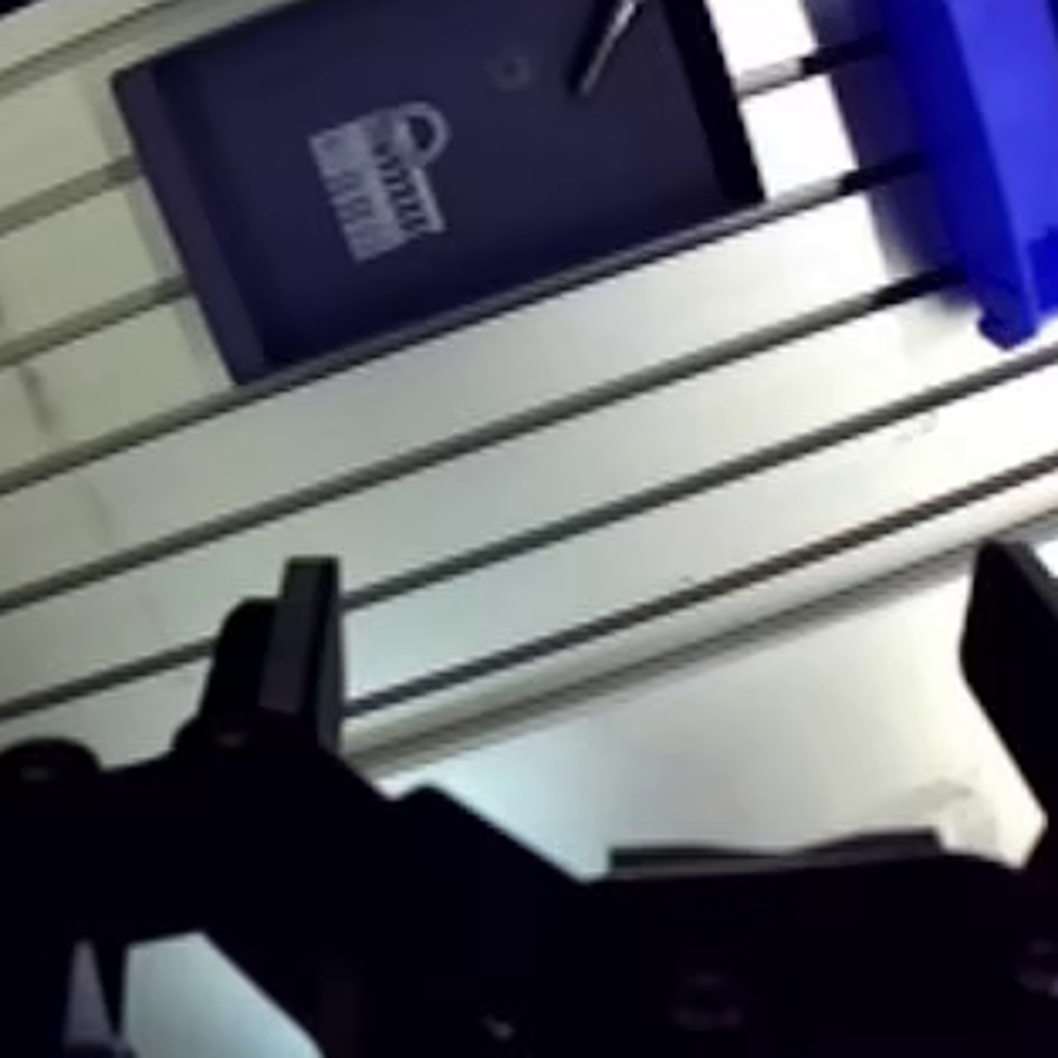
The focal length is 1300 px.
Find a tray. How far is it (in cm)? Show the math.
Location: (261, 245)
Edge pixels: (168, 229), (713, 36)
Span in the image = √((713 - 168)² + (229 - 36)²) = 578 px
Real span ≈ 20.9 cm
Depth = focal length × real span / span in the image = 1300 × 20.9 / 578 = 47.0 cm
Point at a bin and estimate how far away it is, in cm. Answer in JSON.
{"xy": [1049, 89], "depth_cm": 47.1}
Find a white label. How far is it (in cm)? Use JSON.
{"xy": [390, 170], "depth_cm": 47.6}
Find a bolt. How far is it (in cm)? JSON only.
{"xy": [616, 32], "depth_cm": 45.0}
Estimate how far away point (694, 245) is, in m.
0.50
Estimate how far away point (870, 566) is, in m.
0.55
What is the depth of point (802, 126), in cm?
47.9
